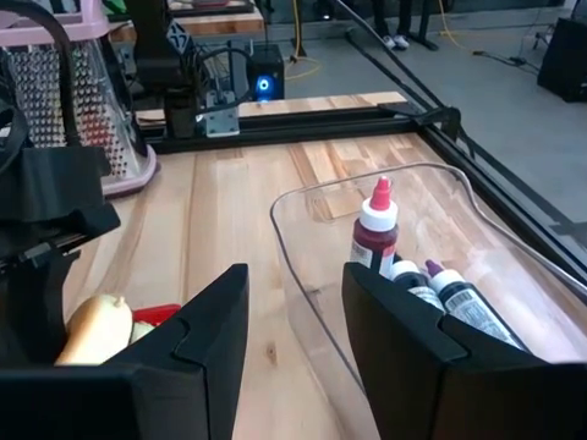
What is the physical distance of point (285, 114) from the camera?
0.677 meters

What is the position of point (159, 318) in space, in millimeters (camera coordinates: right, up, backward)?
(-95, -69, -274)

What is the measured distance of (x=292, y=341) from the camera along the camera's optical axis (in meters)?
0.330

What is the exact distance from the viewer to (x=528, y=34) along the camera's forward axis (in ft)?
13.844

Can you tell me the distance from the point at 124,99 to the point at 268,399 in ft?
1.245

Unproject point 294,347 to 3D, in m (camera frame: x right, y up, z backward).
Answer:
(0.000, -0.104, -0.325)

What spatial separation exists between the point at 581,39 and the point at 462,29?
192.9cm

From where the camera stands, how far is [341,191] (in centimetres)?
51.2

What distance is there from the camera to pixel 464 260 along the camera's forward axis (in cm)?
40.6

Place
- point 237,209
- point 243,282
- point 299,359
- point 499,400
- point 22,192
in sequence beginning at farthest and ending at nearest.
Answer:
point 237,209, point 299,359, point 22,192, point 243,282, point 499,400

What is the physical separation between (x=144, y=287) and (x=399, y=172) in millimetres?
357

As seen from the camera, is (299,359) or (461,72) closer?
(299,359)

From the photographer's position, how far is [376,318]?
8.6 cm

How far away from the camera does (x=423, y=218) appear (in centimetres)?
46.5

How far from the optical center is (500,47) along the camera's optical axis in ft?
13.209

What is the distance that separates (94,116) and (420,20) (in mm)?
4588

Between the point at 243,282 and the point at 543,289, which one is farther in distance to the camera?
the point at 543,289
